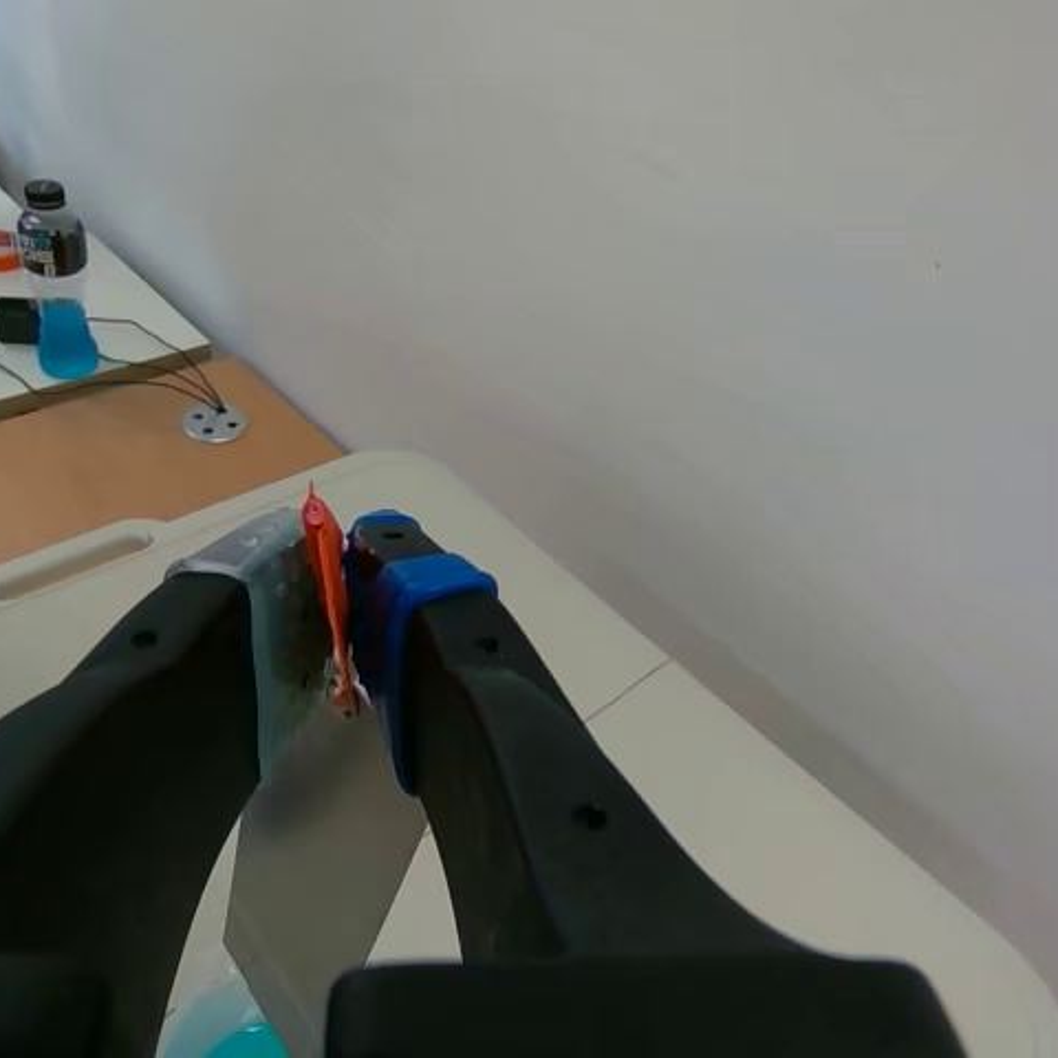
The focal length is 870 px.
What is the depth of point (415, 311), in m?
0.817
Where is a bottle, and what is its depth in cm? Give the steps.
Pixel: (54, 311)
Edge pixels: (45, 179), (67, 378)
Span in pixels = sqrt((67 - 45)^2 + (378 - 179)^2) = 200 px
Physical span ≈ 22.5 cm
Distance = focal length * physical span / span in pixels = 870 * 22.5 / 200 = 97.9 cm
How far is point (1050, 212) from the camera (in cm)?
42.3
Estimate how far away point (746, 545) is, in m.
0.628
